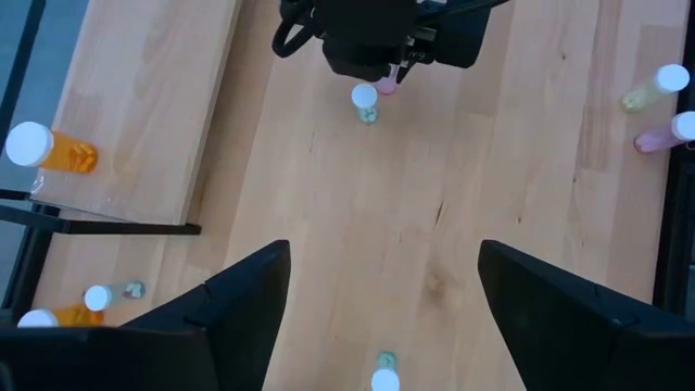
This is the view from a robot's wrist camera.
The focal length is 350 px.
<question>To tow the white cap at 671,74 further from the centre of the photo, which side of it should the rope be tied to, left or right?
A: left
B: right</question>
<answer>B</answer>
<question>After turning this image 90 degrees to the right, is the white cap at 671,74 in the bottom or top half?
A: top
B: bottom</question>
<answer>B</answer>
<question>If you had to nudge the pink bottle at 659,139 out of the gripper's reach, which direction, right or left, in the camera frame would you nudge it?
A: left
B: right</question>
<answer>B</answer>
<question>After a horizontal flip of this photo, the pink bottle at 659,139 would be on which side of the gripper: right or left?
A: right
B: left</question>
<answer>B</answer>
